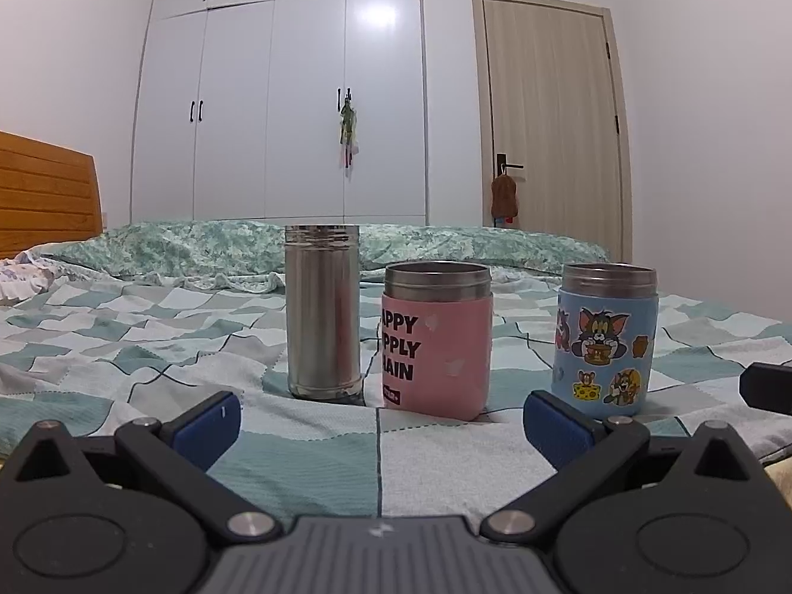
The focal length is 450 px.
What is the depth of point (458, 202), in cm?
242.3
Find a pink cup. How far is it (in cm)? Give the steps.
Location: (435, 340)
Opposite edges: (381, 338), (491, 342)
Apparent size = √((491 − 381)² + (342 − 338)²) = 110 px
Real size ≈ 8.1 cm
Distance = focal length × real size ÷ apparent size = 450 × 8.1 ÷ 110 = 33.1 cm
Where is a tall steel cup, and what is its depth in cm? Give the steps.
Location: (322, 311)
Opposite edges: (286, 313), (358, 311)
Apparent size = √((358 − 286)² + (313 − 311)²) = 72 px
Real size ≈ 6.1 cm
Distance = focal length × real size ÷ apparent size = 450 × 6.1 ÷ 72 = 38.1 cm
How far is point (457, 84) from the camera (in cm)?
236.2
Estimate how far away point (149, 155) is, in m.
2.390
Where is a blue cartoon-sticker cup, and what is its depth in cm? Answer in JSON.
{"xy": [603, 339], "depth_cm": 29.6}
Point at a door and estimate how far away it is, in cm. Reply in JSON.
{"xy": [552, 125], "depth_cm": 239.0}
